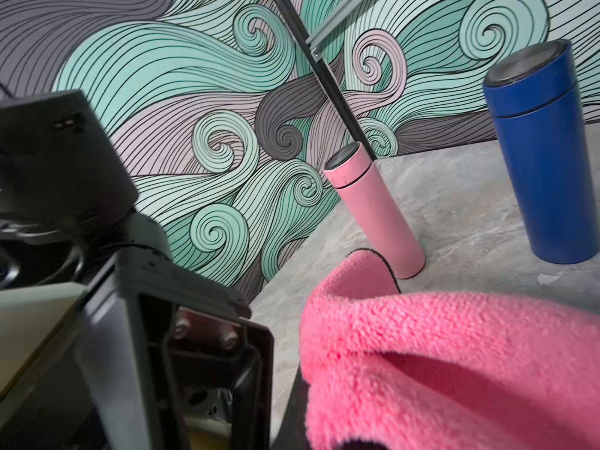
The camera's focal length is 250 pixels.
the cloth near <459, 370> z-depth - 6 centimeters
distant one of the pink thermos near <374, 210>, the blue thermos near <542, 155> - the pink thermos
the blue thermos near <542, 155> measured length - 23 centimeters
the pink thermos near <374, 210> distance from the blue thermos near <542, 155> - 19 centimeters
